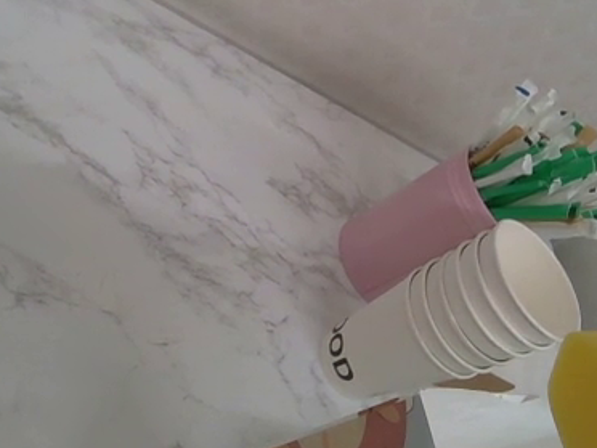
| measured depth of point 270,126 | 65.0 cm |
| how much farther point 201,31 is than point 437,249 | 9.1 cm |
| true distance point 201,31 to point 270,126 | 12.6 cm |
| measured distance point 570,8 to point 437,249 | 34.5 cm |
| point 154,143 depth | 52.6 cm |
